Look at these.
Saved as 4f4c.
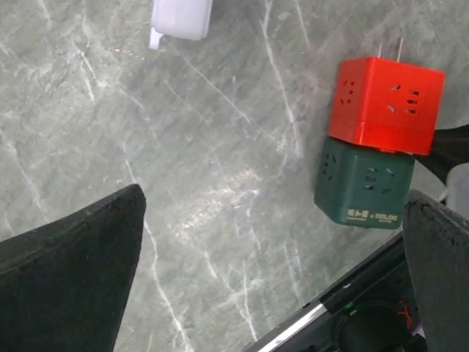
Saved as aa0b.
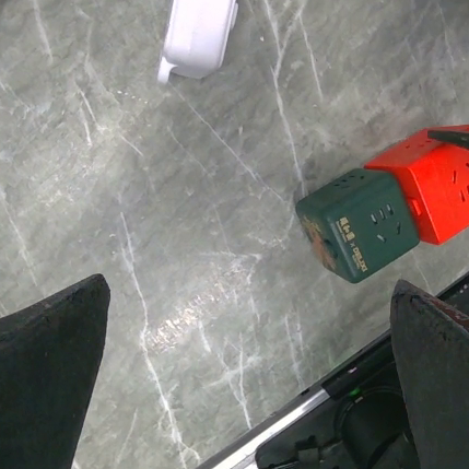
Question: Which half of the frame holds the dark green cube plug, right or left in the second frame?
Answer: right

